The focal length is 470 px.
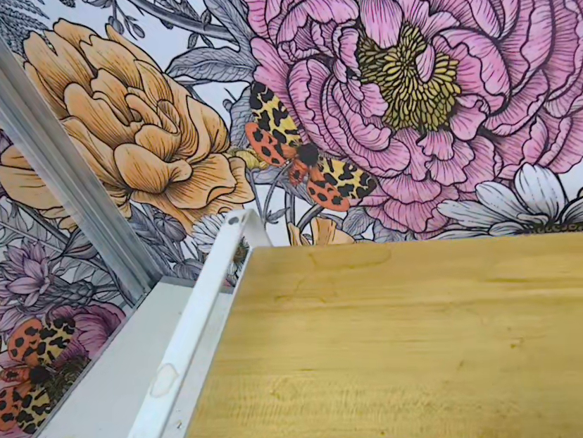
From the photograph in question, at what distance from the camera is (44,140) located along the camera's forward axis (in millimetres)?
718

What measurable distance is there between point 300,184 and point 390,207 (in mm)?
113

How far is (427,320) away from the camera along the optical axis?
196 mm

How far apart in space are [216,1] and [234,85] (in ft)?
0.24

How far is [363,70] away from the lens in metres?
0.46

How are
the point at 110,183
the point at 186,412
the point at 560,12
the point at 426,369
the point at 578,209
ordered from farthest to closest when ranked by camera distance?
the point at 110,183 → the point at 578,209 → the point at 560,12 → the point at 186,412 → the point at 426,369

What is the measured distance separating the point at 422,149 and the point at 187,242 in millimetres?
422

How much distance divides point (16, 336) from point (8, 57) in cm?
31.6

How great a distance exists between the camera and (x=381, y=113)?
0.48m

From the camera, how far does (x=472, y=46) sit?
39.7cm

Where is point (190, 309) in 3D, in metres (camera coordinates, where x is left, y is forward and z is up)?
(0.039, 0.207, -0.036)

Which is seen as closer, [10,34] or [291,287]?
[291,287]

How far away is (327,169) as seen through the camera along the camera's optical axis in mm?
556

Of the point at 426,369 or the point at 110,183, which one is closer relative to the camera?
the point at 426,369

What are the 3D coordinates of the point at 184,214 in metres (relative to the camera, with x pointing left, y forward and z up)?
(0.139, 0.735, -0.001)

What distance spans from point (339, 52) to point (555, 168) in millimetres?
224

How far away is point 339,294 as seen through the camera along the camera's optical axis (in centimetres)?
22.3

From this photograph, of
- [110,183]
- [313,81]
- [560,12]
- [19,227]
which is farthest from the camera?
[110,183]

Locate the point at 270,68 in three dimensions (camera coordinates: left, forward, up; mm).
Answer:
(14, 515, 133)

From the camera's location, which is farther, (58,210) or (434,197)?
(58,210)

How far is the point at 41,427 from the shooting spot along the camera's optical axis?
737mm

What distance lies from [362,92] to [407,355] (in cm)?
33.3

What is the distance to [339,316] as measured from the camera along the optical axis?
0.700ft
